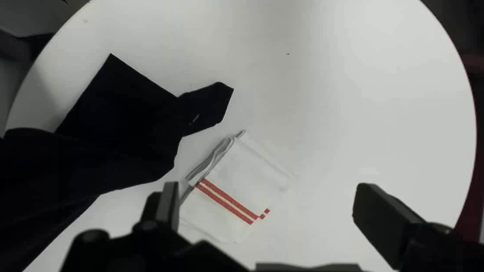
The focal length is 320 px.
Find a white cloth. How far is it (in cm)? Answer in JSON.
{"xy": [238, 180], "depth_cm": 56.2}
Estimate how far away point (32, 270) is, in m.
0.605
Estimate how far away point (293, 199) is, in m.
0.593
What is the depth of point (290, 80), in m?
0.505
